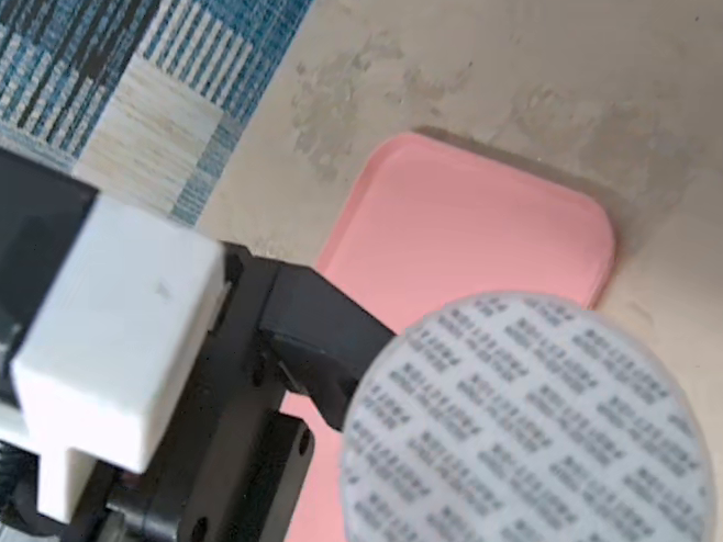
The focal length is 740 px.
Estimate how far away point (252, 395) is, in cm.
19.2
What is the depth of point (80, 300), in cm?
10.9
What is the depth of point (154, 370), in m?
0.11
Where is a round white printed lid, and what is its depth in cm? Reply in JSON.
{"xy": [527, 482], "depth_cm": 10.7}
